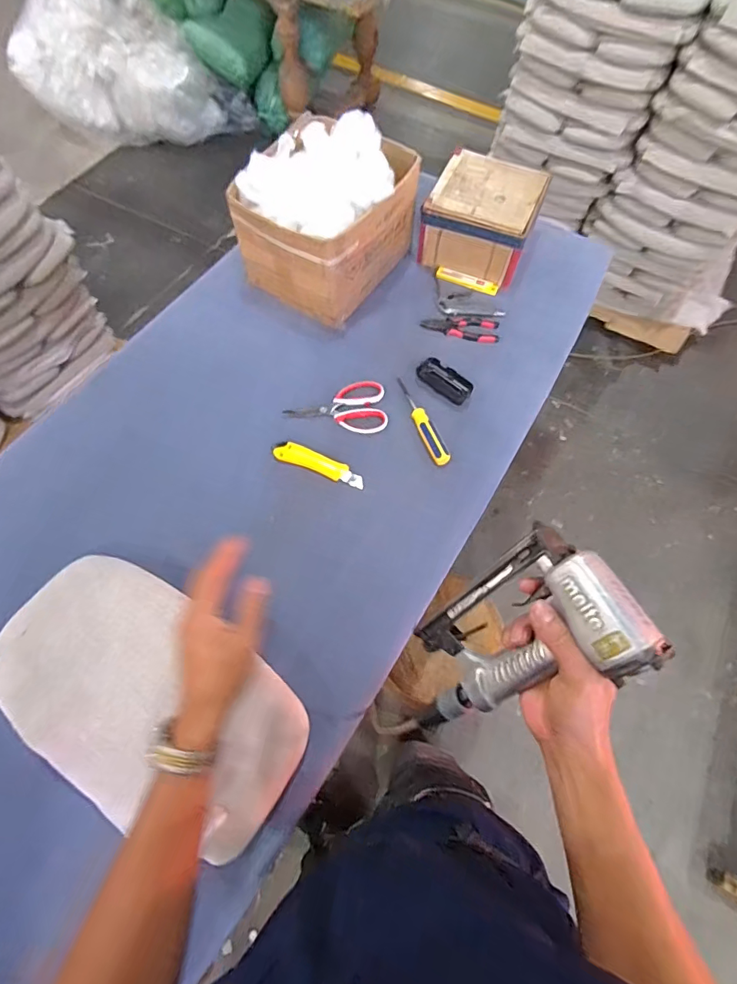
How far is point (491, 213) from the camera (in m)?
0.927
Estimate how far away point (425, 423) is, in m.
0.837
